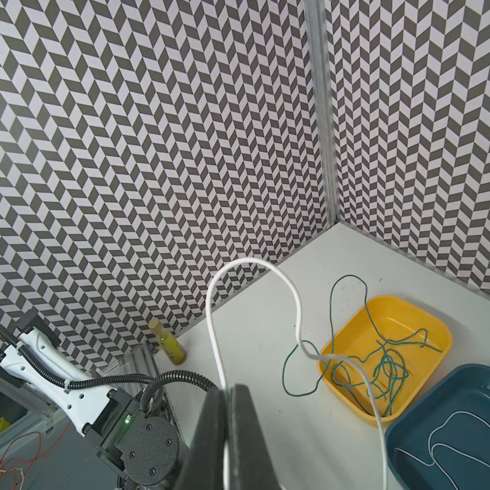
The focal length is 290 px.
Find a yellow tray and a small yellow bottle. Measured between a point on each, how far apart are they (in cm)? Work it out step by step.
Yellow tray: pixel (397, 318), depth ≈ 65.9 cm
Small yellow bottle: pixel (176, 354), depth ≈ 74.5 cm
Difference in the image plane ≈ 52.6 cm
Depth difference = 74.5 − 65.9 = 8.6 cm
Total distance = √(difference in the image plane² + depth difference²) = √(52.6² + 8.6²) = 53.3 cm
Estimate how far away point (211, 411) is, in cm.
7.8
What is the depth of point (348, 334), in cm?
66.5
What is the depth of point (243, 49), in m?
0.634
